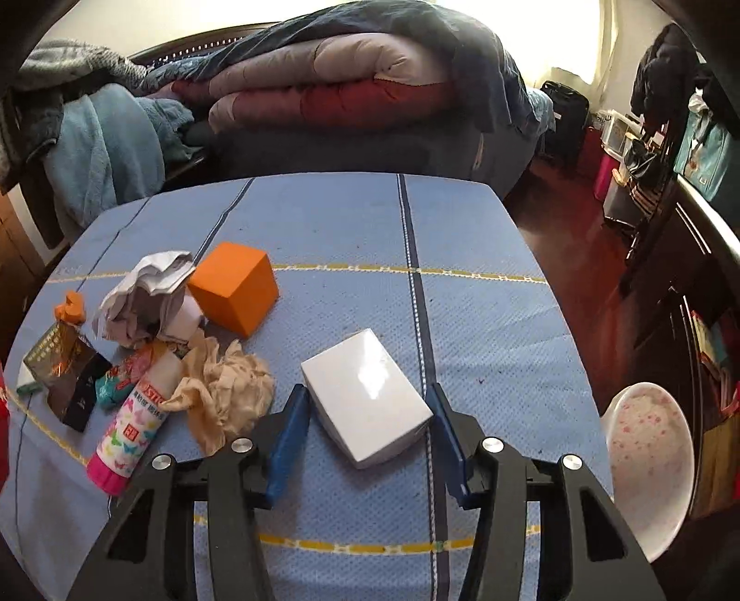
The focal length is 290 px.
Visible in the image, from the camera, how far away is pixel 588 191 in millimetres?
1557

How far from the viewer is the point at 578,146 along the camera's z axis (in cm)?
152.1

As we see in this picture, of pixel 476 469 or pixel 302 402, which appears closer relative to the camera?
pixel 476 469

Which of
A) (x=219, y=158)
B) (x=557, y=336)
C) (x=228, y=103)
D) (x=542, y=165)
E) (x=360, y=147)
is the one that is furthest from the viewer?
(x=542, y=165)

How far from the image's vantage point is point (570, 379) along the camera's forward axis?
0.13 m

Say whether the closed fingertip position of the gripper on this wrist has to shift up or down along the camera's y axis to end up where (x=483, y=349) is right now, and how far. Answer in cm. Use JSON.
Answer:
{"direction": "up", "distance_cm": 1.9}

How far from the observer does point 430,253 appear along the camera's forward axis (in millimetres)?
195

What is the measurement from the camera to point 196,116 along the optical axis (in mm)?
521

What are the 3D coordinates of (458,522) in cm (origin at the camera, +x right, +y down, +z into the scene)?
(4.0, 8.7, 9.3)

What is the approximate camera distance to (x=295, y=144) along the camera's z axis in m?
0.42

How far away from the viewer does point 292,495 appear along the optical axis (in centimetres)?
10.1

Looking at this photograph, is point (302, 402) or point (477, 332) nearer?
point (302, 402)

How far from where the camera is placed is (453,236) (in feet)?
0.69

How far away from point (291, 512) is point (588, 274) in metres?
1.37

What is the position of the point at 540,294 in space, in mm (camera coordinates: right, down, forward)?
(124, -16, 173)

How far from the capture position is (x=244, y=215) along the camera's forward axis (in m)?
0.23

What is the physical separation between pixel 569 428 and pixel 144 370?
23.7 cm

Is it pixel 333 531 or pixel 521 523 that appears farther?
pixel 333 531

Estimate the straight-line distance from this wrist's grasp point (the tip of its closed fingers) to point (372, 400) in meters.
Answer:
0.02

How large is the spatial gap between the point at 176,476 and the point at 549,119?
1.84 metres

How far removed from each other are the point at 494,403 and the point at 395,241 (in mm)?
131

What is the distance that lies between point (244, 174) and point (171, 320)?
56.1 centimetres

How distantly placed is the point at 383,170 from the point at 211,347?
0.34 metres

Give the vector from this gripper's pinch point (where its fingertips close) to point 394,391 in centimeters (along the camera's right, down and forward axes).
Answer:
(1.1, -0.7, -1.9)

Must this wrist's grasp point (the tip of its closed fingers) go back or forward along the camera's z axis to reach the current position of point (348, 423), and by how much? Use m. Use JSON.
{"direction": "back", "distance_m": 0.027}

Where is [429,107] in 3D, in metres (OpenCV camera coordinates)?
(0.088, -0.287, 0.303)

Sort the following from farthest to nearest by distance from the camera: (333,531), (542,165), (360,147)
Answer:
(542,165) > (360,147) > (333,531)
